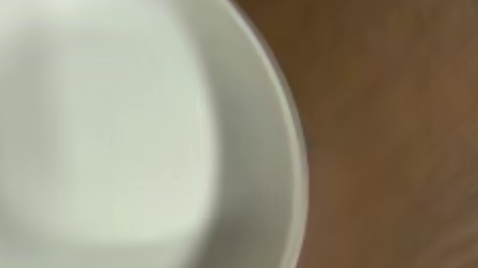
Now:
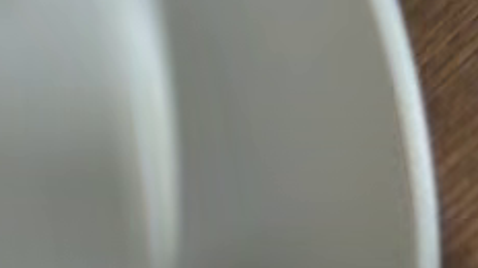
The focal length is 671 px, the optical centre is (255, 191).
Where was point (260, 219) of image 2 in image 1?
[255, 183]
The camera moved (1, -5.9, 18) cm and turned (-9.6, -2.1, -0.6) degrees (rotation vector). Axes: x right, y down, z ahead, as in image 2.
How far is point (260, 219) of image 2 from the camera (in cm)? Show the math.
Match in image 1: (255, 183)
Lens distortion: small
Corrected for the turn = (255, 183) rotated by (9.6, 2.1, 0.6) degrees = (281, 69)
Parallax in y = 69 - 219 = -150 px
Pixels from centre = 69 - 191 = -122 px
Depth = (focal length · move down - pixels from centre · move ahead) / parallax = (671 · (-5.9) - (-122) · 18) / (-150) = (-3958.9 - (-2196)) / (-150) = -1762.9 / (-150) = 11.8 cm
